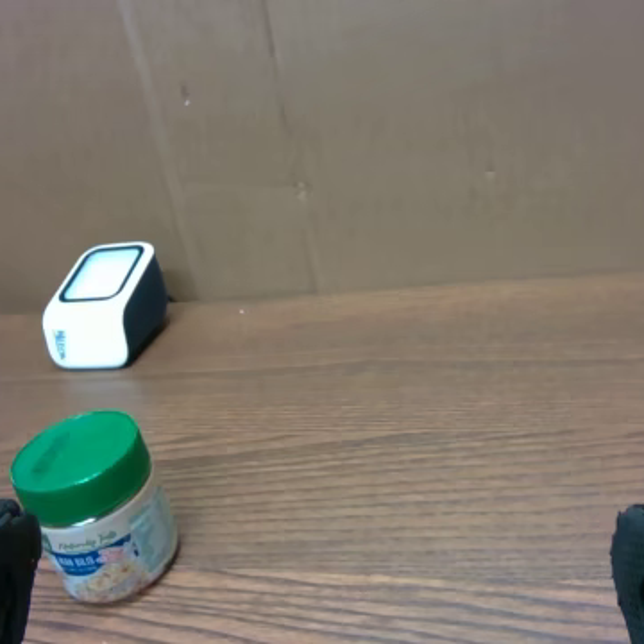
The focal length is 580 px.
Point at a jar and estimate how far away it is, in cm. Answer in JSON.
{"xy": [88, 491], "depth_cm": 27.8}
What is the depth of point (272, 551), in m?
0.329
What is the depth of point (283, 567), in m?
0.318
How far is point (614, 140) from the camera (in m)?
0.535
